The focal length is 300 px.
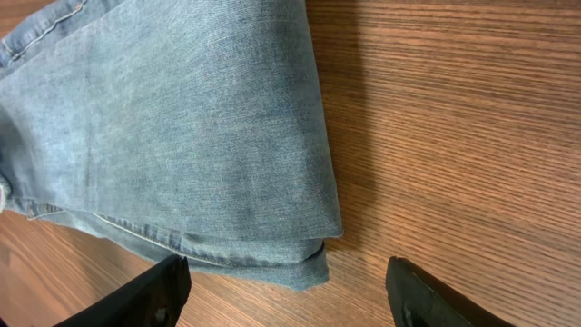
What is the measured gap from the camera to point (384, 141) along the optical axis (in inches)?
6.58

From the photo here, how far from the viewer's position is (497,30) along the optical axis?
0.136m

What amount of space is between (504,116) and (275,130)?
111 millimetres

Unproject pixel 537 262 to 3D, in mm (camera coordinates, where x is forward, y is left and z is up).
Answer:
(140, -120, -48)

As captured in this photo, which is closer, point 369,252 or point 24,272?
point 369,252

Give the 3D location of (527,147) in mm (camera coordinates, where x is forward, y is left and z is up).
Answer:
(136, -112, 7)

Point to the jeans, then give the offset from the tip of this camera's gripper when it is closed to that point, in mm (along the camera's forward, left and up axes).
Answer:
[182, 118], offset (105, 71, 65)

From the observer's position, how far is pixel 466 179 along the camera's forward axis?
150mm

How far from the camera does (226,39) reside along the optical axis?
0.161 metres

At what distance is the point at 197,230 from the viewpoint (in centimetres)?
20.1

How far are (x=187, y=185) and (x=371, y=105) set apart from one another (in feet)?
0.431

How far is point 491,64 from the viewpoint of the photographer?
5.45 inches

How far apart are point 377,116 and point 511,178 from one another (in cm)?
7.1

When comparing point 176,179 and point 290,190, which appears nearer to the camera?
point 290,190

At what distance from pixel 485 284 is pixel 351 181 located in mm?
87

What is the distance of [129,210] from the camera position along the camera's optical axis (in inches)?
10.13

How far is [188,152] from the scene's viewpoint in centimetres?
19.8

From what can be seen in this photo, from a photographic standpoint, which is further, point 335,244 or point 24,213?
point 24,213
